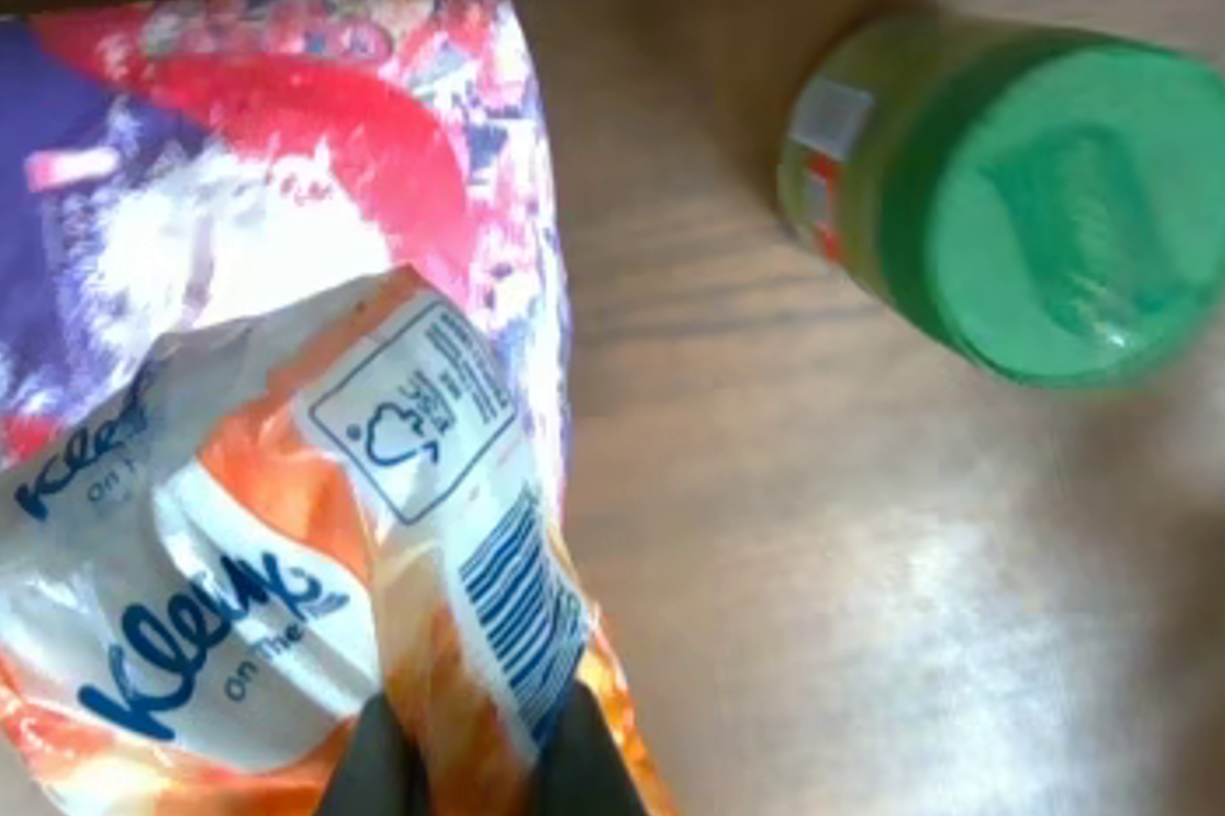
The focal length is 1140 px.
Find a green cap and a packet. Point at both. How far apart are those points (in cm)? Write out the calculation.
Green cap: pixel (1069, 201), depth ≈ 20.9 cm
Packet: pixel (267, 551), depth ≈ 8.9 cm
Gap across the image ≈ 13.1 cm
Depth gap = 20.9 − 8.9 = 12.0 cm
Straight-line distance = √(gap across the image² + depth gap²) = √(13.1² + 12.0²) = 17.8 cm
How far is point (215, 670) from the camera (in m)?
0.097
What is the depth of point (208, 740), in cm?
10.0
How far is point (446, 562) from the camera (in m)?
0.083
